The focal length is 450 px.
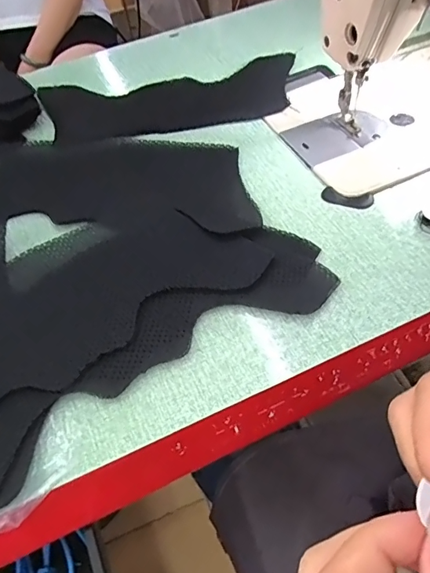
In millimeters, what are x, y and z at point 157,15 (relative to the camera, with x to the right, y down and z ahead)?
(-169, -792, 1314)

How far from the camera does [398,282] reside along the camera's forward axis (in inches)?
13.04

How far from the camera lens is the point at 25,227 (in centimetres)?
39.8

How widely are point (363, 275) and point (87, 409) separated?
219 mm

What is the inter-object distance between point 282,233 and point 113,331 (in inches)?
6.13

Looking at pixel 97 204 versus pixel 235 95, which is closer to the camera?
pixel 97 204

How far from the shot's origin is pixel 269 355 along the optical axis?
30.6 centimetres

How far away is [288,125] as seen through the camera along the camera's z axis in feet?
1.476

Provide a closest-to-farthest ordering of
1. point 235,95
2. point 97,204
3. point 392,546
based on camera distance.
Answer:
point 392,546
point 97,204
point 235,95

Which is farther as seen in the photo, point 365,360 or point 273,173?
point 273,173

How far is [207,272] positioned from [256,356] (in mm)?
74

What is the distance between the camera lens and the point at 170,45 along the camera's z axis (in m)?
0.574

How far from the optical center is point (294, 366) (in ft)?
0.983

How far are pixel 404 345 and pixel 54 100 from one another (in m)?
0.451

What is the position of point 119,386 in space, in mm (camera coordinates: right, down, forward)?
(-63, 66, 295)

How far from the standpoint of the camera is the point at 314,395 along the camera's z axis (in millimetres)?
309

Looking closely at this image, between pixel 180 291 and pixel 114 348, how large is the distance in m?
0.064

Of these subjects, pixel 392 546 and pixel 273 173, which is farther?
pixel 273 173

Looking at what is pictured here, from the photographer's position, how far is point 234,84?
1.642ft

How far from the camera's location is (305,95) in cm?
46.8

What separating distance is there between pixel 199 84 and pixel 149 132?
103mm

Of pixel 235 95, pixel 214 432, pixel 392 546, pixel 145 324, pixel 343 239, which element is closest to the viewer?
pixel 392 546

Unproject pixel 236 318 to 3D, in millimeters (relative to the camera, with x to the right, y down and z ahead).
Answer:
(16, 23, 325)
